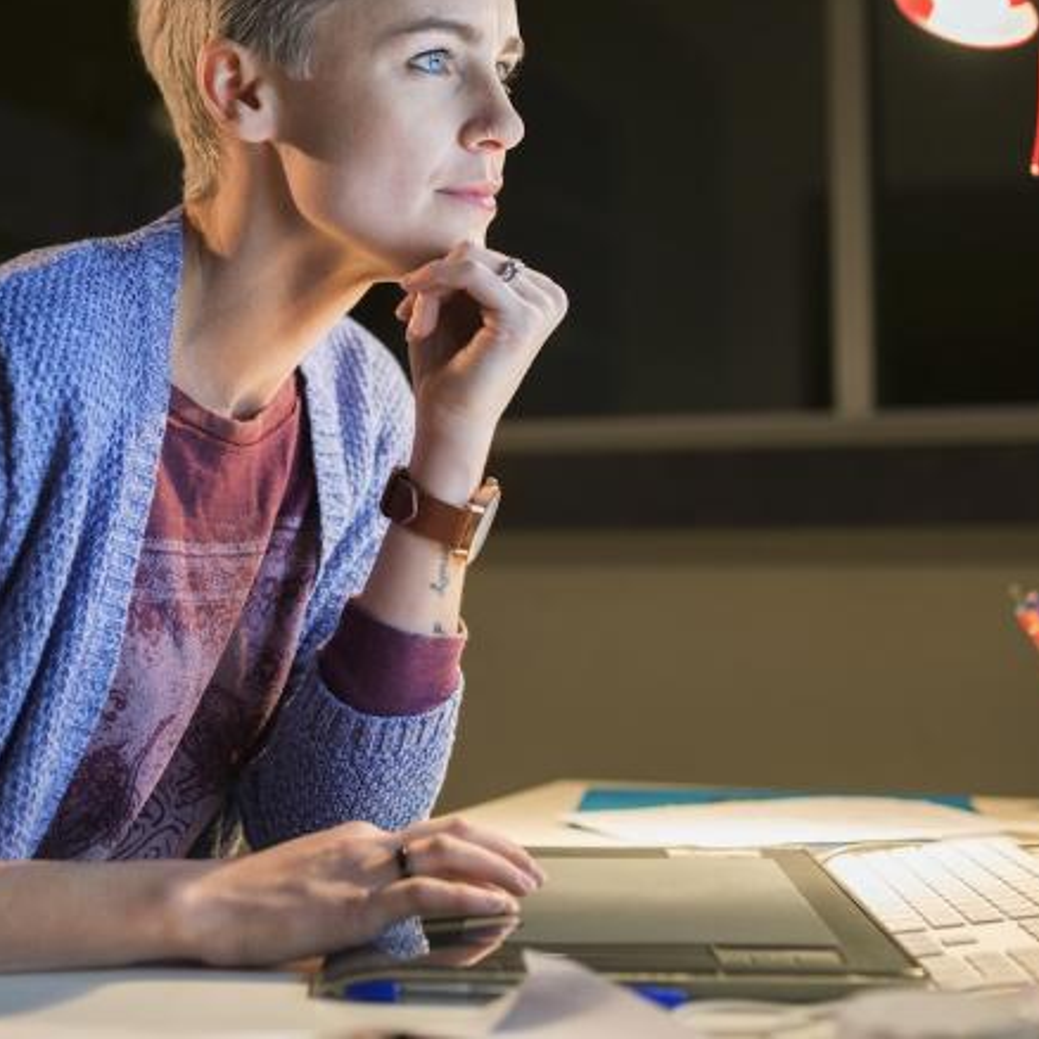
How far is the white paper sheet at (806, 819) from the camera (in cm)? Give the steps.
Edges: (574, 828), (979, 814)
Actual size ≈ 28.9 cm
Size in pixels = √((979 - 574)² + (828 - 814)²) = 405 px
Focal length ≈ 1990 px
Depth = focal length · actual size / size in pixels = 1990 · 28.9 / 405 = 142.0 cm
